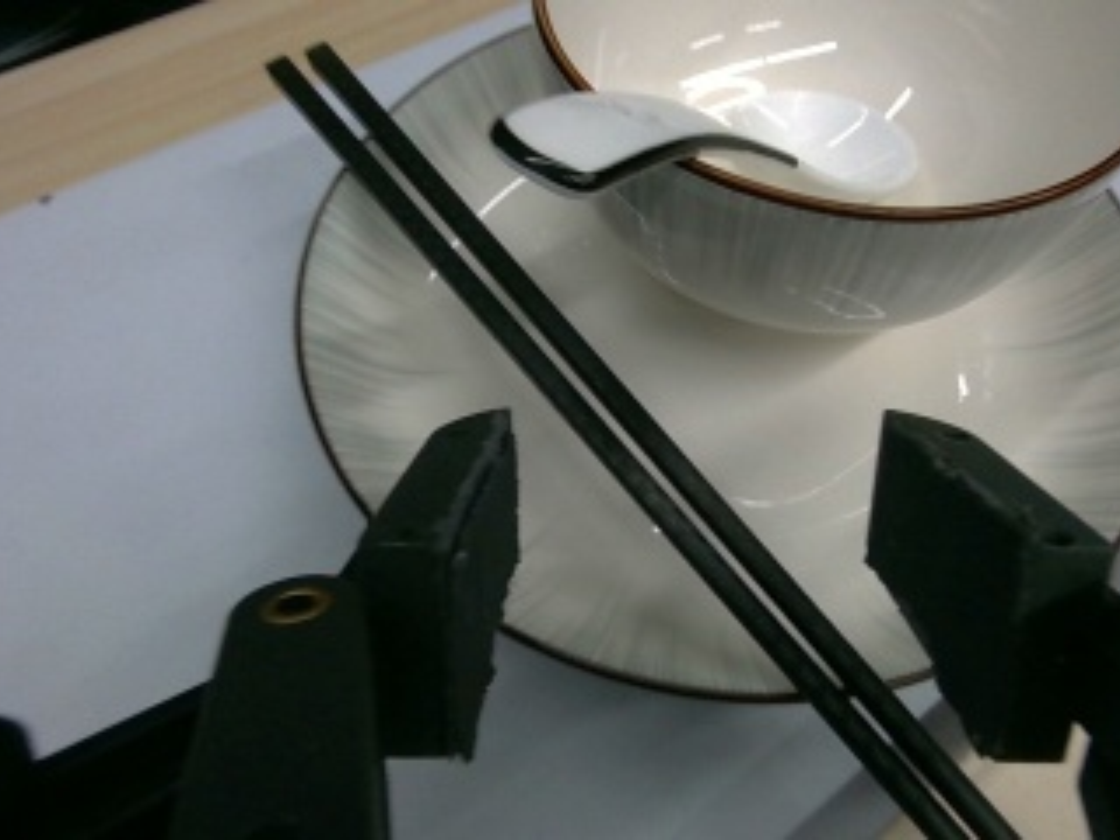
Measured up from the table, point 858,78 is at 3.8 centimeters.
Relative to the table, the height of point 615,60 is 4.8 centimeters.
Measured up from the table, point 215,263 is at 0.0 centimeters.
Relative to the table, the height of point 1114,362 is 2.4 centimeters.
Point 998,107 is 4.6 centimeters above the table.
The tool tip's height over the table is 5.4 centimeters.
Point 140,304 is 0.0 centimeters above the table.
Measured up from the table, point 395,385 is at 1.6 centimeters.
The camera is 15.7 centimeters above the table.
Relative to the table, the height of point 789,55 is 4.0 centimeters.
